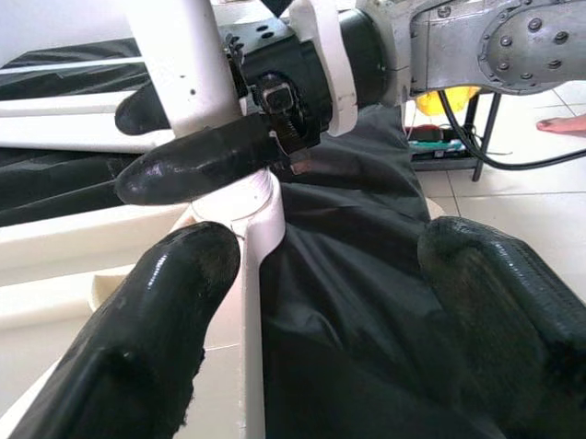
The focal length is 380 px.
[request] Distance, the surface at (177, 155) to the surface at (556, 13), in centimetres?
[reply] 16.9
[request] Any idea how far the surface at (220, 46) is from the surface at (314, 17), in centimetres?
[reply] 4.4
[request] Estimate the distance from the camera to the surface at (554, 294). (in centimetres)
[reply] 6.1
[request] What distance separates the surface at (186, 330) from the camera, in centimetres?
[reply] 6.8
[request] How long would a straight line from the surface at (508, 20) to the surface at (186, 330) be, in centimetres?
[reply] 18.0
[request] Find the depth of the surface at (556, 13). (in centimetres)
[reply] 15.3
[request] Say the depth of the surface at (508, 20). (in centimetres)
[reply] 15.9
